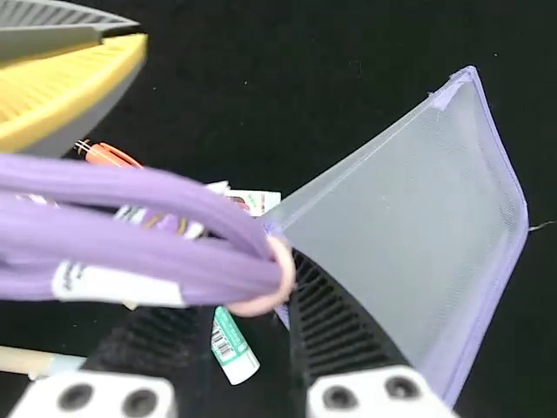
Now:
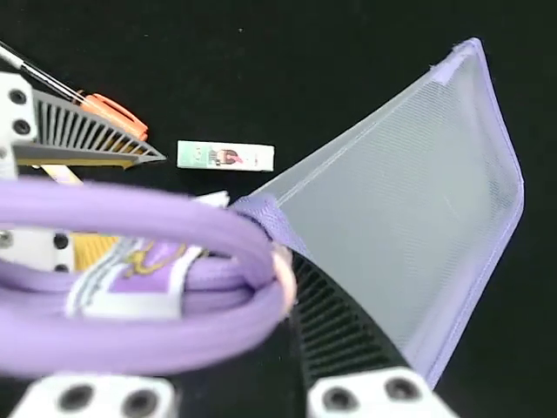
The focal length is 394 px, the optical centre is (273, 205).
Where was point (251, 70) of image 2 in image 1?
[256, 121]
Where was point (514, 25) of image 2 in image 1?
[507, 76]
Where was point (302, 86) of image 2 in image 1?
[307, 135]
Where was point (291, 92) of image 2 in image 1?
[296, 141]
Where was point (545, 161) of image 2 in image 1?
[551, 205]
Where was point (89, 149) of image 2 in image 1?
hidden
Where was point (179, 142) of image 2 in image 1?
hidden
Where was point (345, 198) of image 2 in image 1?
[361, 240]
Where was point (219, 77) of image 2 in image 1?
[226, 128]
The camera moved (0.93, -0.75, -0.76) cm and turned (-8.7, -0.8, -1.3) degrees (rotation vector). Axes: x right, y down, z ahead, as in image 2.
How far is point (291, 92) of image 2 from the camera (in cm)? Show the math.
In image 1: (296, 141)
Lens distortion: small
Without the rotation = (296, 141) rotated by (8.7, 0.8, 1.3) degrees = (305, 78)
Disparity in x = 305 - 291 = 14 px
Pixels from centre = 305 - 273 = 32 px
Depth = (focal length · move right - pixels from centre · move ahead) / disparity = (394 · 0.93 - 32 · (-0.76)) / 14 = (366.42 - (-24.32)) / 14 = 390.74 / 14 = 27.9 cm
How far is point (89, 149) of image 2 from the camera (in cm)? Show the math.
In image 1: hidden, so can't triangulate
Estimated depth ≈ 17.0 cm
